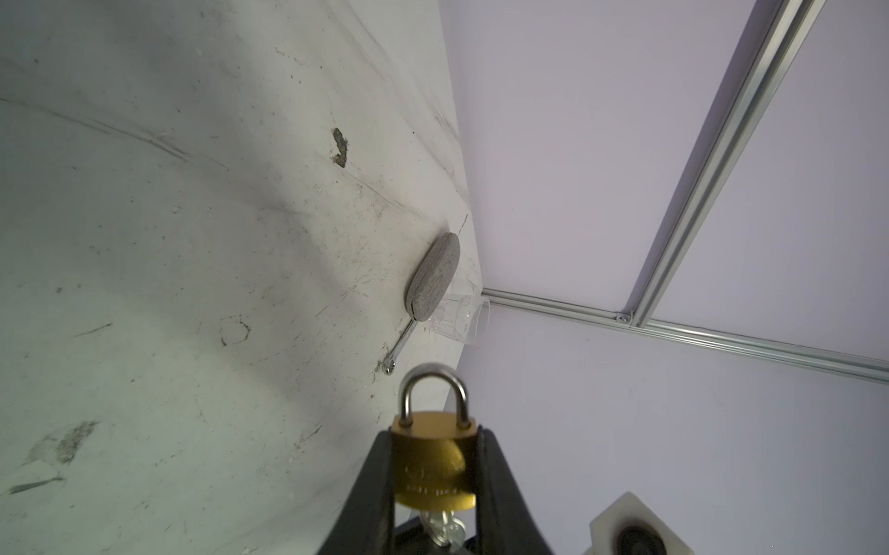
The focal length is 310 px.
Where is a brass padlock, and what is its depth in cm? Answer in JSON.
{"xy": [433, 438], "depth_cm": 8.5}
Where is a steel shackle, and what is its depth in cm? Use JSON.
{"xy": [427, 371], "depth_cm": 9.9}
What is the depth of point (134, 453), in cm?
17.6
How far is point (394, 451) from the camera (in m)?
0.081
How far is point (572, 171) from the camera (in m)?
0.548
